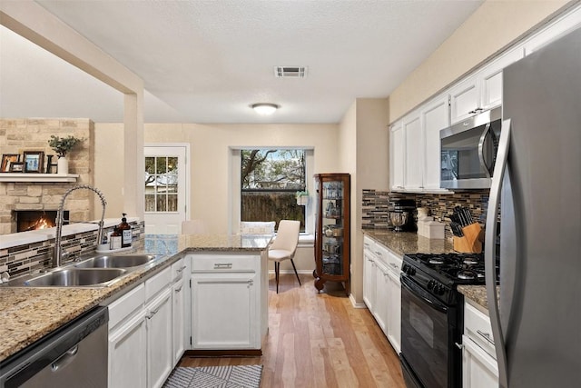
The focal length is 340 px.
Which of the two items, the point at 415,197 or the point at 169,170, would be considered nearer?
the point at 415,197

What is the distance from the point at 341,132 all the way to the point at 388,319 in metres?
2.96

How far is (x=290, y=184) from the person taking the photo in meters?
5.83

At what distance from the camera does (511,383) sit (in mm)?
973

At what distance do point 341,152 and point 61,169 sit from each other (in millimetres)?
4119

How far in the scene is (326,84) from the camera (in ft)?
11.4

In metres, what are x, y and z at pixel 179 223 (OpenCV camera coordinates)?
(-1.78, 0.47, 5.46)

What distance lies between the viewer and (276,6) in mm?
2041

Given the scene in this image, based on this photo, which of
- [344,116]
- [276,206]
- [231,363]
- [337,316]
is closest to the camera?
[231,363]

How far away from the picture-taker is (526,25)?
5.39 feet

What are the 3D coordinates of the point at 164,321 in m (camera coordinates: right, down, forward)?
(-0.82, 0.83, 2.23)

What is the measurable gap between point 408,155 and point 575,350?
9.06ft

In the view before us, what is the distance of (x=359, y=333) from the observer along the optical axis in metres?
3.21

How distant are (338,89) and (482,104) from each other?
1.82 metres

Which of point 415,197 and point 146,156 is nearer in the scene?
point 415,197

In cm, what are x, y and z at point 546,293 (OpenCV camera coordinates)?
(63, 24, 84)

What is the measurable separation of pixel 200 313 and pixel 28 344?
167cm

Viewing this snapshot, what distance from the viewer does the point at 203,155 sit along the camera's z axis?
5.46 metres

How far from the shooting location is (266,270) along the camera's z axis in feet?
10.3

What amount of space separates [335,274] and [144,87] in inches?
123

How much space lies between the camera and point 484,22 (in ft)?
6.56

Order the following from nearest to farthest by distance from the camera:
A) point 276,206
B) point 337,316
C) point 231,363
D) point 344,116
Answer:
point 231,363 → point 337,316 → point 344,116 → point 276,206

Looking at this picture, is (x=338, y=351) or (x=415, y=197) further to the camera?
(x=415, y=197)
